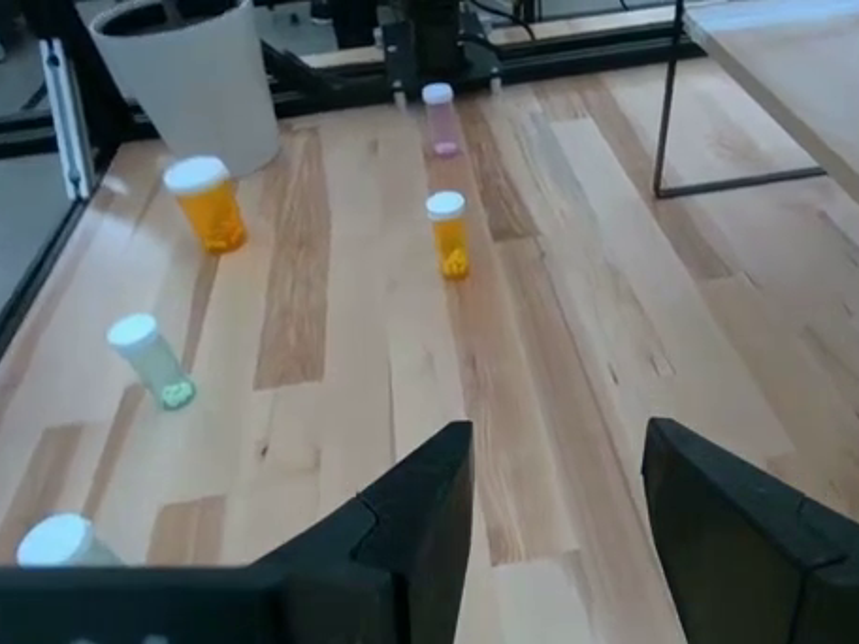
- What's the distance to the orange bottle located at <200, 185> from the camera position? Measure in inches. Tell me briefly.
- Approximately 18.1 inches.
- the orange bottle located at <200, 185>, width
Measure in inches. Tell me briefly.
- 1.6 inches or so.
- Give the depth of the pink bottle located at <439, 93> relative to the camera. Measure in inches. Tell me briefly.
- Looks like 21.6 inches.
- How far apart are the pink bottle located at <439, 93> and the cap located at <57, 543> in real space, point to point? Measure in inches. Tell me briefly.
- Close to 17.5 inches.
